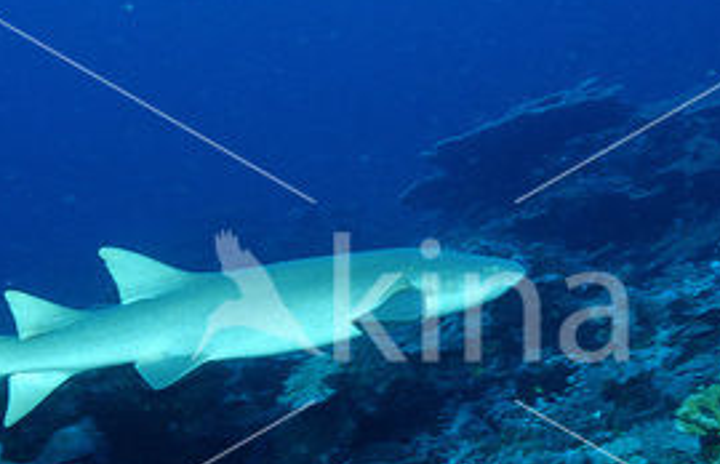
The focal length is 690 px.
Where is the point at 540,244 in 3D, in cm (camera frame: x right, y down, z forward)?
(379, 29, 1415)

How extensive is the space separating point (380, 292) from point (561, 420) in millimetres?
3535

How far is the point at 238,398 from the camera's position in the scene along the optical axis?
9.00 m

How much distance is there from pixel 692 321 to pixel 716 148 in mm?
6887

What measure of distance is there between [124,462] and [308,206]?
23.4 m

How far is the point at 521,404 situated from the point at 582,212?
23.0 feet

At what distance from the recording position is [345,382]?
29.1 feet

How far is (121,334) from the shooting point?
532 cm

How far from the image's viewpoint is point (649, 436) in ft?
23.5

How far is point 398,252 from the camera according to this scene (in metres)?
6.58

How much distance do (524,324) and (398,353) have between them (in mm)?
2005

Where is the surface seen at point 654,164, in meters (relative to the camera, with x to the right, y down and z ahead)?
(6.67, -1.48, 15.27)

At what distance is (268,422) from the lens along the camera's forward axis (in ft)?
28.1

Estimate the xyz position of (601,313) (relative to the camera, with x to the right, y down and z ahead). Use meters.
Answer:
(3.64, 1.23, 10.02)

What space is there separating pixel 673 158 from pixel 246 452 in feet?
38.5

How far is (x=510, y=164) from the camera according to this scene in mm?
17746

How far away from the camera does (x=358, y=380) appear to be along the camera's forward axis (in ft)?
29.2

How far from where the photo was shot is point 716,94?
18.0 meters
